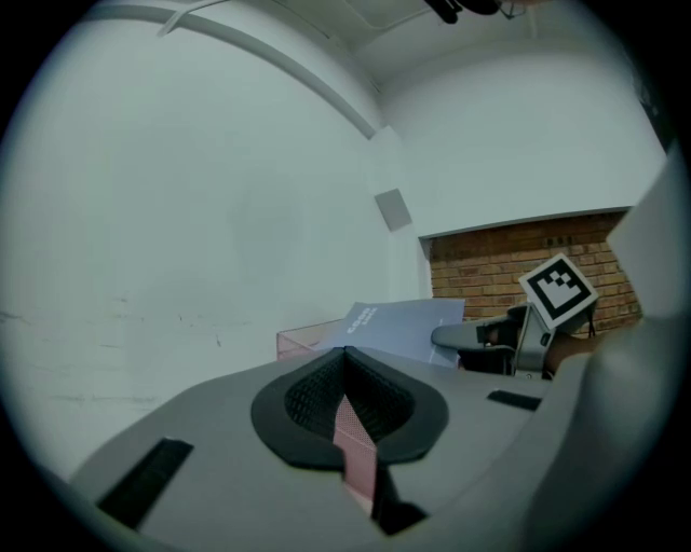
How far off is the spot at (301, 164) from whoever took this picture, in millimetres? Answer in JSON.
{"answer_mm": 482}
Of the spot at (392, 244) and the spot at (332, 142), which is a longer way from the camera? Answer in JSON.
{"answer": "spot at (392, 244)"}
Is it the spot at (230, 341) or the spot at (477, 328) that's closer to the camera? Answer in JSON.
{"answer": "spot at (477, 328)"}
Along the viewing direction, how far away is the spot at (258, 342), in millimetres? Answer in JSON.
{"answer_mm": 346}
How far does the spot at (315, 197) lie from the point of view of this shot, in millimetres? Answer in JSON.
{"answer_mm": 520}
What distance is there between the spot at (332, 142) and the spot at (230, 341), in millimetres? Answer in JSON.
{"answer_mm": 816}
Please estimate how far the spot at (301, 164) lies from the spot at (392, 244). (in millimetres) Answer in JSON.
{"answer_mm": 620}
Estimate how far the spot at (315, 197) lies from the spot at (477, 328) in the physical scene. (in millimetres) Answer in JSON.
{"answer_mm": 549}
